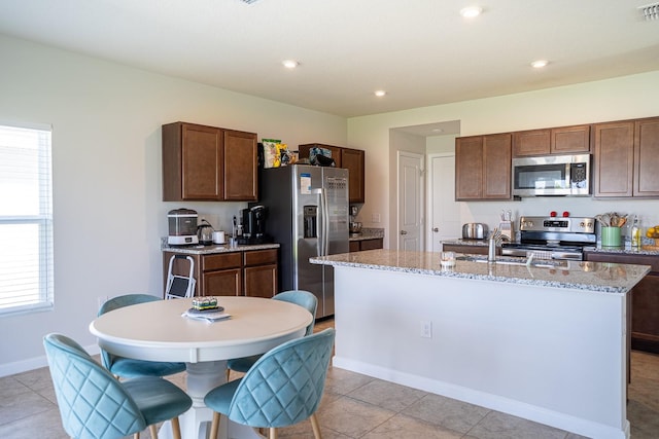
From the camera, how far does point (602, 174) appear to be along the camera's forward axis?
4492 millimetres

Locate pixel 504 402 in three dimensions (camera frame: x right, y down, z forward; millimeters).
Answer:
(1072, 1126, 2863)

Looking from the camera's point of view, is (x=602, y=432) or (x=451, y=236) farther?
(x=451, y=236)

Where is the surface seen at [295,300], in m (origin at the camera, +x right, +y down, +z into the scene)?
(-0.21, 0.49, 2.81)

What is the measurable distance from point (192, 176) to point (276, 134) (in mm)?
1596

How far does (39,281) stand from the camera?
3.76 meters

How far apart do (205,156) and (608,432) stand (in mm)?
3761

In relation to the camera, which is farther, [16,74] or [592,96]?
[592,96]

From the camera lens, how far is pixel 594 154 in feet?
14.9

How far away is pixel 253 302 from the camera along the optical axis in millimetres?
2717

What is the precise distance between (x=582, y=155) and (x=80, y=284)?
4.80 metres

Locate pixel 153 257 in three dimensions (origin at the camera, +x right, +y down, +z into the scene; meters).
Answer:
(-1.68, 0.36, 4.46)

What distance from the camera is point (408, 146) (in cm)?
686

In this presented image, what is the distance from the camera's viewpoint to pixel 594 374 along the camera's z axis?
2557 millimetres

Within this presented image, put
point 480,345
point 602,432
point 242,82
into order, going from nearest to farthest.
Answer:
1. point 602,432
2. point 480,345
3. point 242,82

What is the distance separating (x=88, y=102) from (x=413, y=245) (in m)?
4.76

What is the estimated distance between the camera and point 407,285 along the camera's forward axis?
3.29 metres

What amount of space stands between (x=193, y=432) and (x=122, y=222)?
2.53m

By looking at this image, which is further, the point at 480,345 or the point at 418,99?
the point at 418,99

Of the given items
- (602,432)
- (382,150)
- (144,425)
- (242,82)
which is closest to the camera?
(144,425)

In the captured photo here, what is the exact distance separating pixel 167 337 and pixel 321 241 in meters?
3.21

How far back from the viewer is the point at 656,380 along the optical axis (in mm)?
3396

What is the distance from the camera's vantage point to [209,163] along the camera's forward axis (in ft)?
14.8
